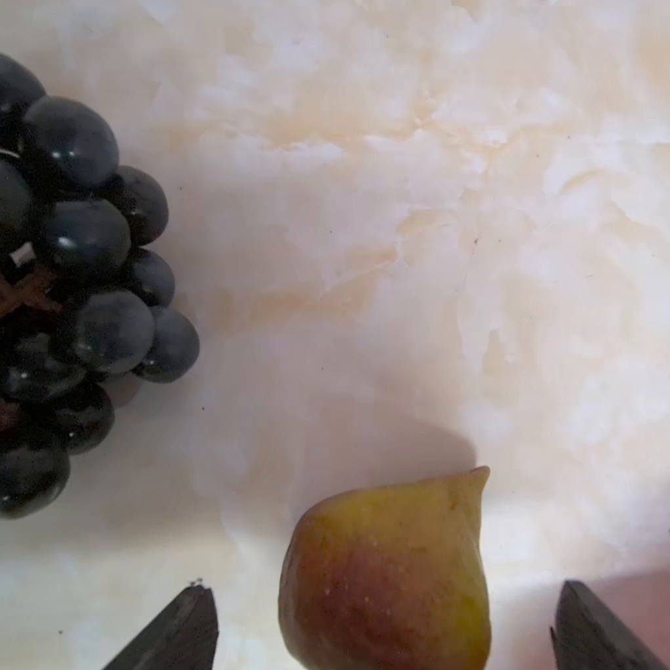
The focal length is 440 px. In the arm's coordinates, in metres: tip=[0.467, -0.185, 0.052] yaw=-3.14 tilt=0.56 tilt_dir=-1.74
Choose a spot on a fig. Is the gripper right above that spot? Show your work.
Fig: at (392, 530)
Going straight down, the gripper lands at: (378, 612)
Error right in the image ≈ 0.002 m
Error up in the image ≈ 0.017 m
Image right, in the arm's axes = (cos(yaw), sin(yaw)) = (cos(-3.14), sin(-3.14)) = (-1.000, -0.002)
Image up, in the arm's axes = (-sin(yaw), cos(yaw)) = (0.002, -1.000)
Move = error right × image right + error up × image up = 0.002 × (-1.000, -0.002) + 0.017 × (0.002, -1.000) = (-0.002, -0.017) m
Target = tip + move = (0.467, -0.185) + (-0.002, -0.017) = (0.465, -0.202) m
Distance to move = √((-0.002)² + (-0.017)²) = 0.017 m
Lined up (within 0.02 m)? 0.017 < 0.02, so yes
